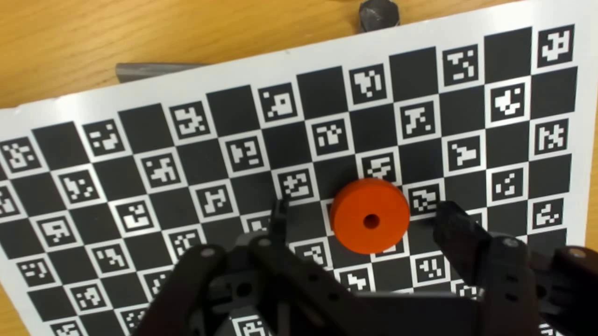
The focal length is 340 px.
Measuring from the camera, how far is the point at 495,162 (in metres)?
0.162

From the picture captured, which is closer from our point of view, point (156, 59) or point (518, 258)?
point (518, 258)

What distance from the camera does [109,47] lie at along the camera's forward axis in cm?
16.3

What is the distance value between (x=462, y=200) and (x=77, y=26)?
201mm

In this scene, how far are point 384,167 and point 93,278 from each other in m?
0.159

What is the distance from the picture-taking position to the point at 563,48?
14.6 centimetres

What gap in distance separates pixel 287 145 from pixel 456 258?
8.6 cm

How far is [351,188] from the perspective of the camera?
15.7 centimetres

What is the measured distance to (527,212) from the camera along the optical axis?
0.562 ft

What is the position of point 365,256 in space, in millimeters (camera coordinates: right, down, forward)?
(34, 45, 178)

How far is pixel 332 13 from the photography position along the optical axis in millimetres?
159

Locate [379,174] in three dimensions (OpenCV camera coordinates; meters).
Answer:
(0.037, 0.002, 0.163)

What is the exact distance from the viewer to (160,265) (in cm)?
17.6

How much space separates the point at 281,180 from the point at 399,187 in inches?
2.24

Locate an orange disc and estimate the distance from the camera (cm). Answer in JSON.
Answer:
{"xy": [371, 201], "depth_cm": 15.6}

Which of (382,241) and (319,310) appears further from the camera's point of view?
(382,241)

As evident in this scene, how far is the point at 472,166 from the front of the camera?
0.162m

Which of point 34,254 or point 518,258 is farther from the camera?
point 34,254
